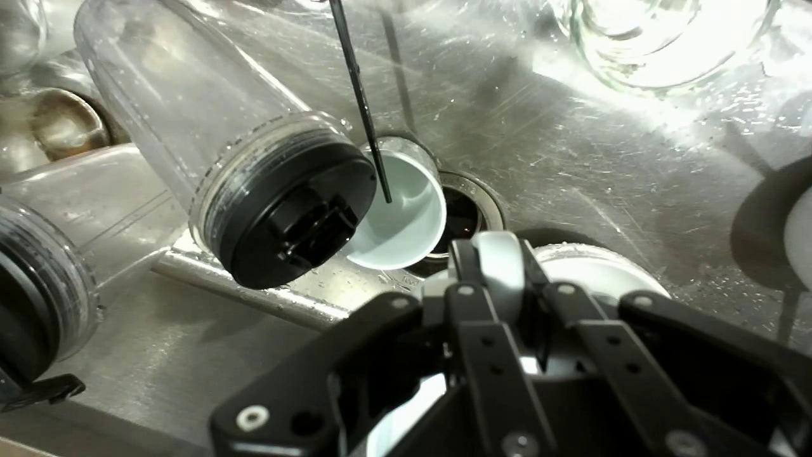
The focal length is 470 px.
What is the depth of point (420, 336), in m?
0.119
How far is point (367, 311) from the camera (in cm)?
11.7
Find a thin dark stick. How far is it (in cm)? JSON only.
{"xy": [368, 125], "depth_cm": 28.8}
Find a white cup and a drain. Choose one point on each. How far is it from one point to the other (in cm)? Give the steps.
White cup: pixel (398, 232), depth ≈ 35.1 cm
Drain: pixel (474, 216), depth ≈ 38.8 cm
Offset in the image plane ≈ 6.4 cm
Depth offset = 38.8 - 35.1 = 3.7 cm
Straight-line distance = sqrt(offset in the image plane^2 + depth offset^2) = sqrt(6.4^2 + 3.7^2) = 7.4 cm
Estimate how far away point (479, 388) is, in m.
0.083
